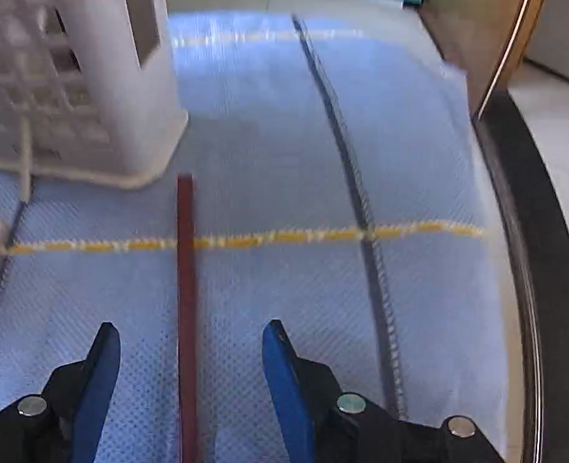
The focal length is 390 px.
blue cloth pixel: 261,142
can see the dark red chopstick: YES
